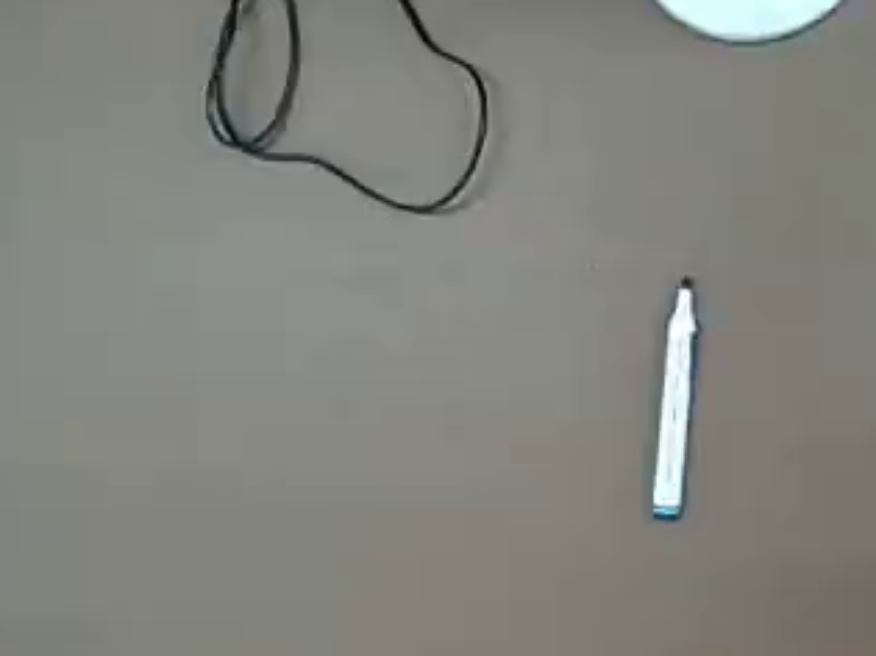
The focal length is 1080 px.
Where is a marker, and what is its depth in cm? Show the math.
Position in the image: (671, 404)
Edges: (667, 521), (687, 280)
Span in pixels = √((687 − 667)² + (521 − 280)²) = 242 px
Physical span ≈ 13.7 cm
Depth = focal length × physical span / span in pixels = 1080 × 13.7 / 242 = 61.1 cm
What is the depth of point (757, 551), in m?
0.624
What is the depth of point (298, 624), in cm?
65.6
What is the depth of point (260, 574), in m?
0.654
